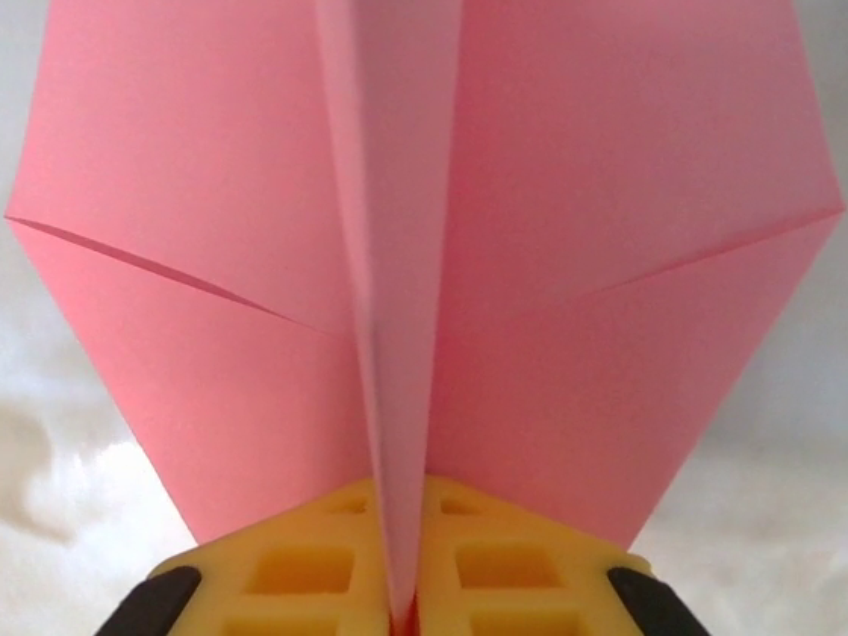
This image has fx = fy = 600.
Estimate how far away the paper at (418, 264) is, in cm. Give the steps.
Actual size ≈ 12.2 cm
Edges: (35, 264), (809, 264)
Size in the image = 809 - 35 = 774 px
Distance = focal length * actual size / size in the image = 600 * 12.2 / 774 = 9.5 cm
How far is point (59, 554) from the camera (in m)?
0.111
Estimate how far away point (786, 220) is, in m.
0.091
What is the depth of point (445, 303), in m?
0.092
